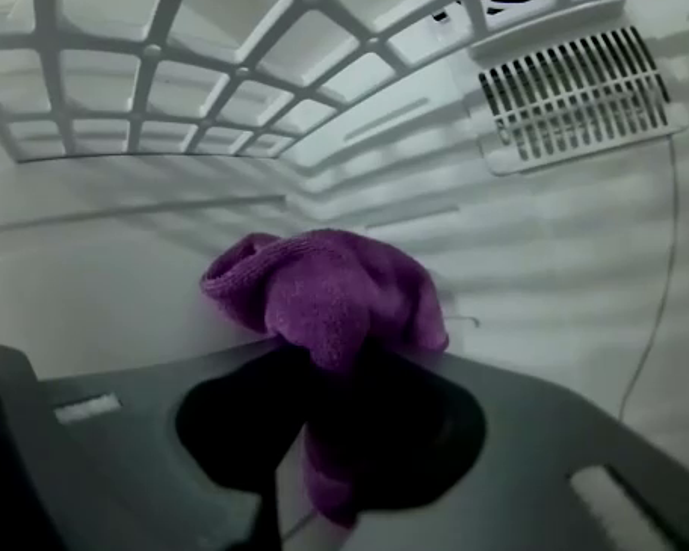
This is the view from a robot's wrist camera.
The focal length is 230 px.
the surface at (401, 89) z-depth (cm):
9.4
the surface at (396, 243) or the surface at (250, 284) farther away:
surface at (396, 243)
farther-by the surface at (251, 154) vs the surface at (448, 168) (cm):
2.4
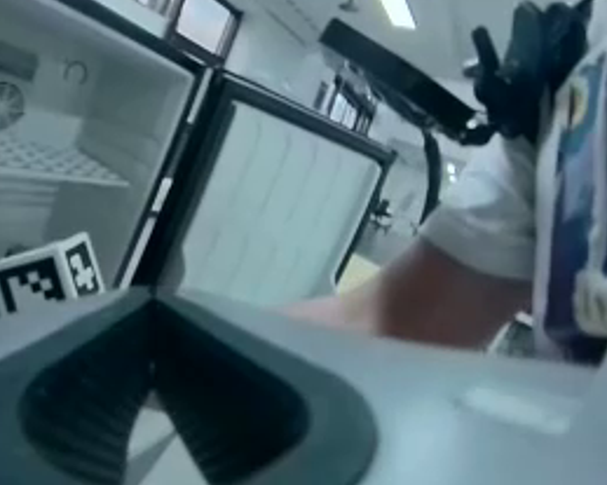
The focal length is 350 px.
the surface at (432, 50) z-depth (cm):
357.2
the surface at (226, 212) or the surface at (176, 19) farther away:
surface at (176, 19)
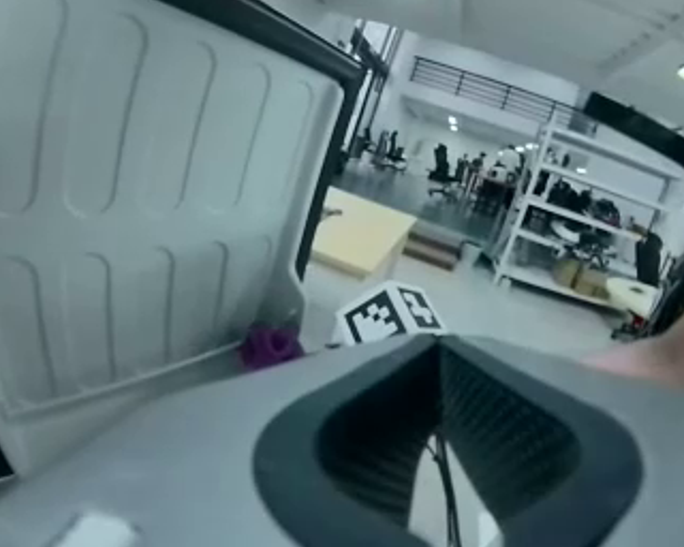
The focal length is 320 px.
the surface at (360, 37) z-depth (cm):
363.0
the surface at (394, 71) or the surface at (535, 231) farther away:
surface at (394, 71)
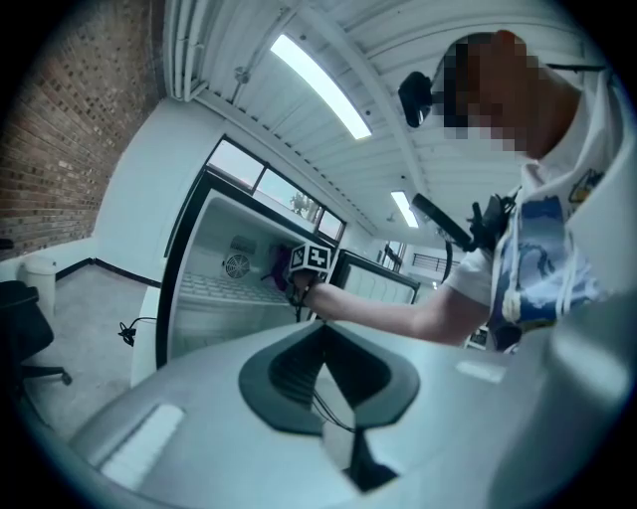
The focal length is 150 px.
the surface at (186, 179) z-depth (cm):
155.7
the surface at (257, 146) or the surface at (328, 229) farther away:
surface at (328, 229)
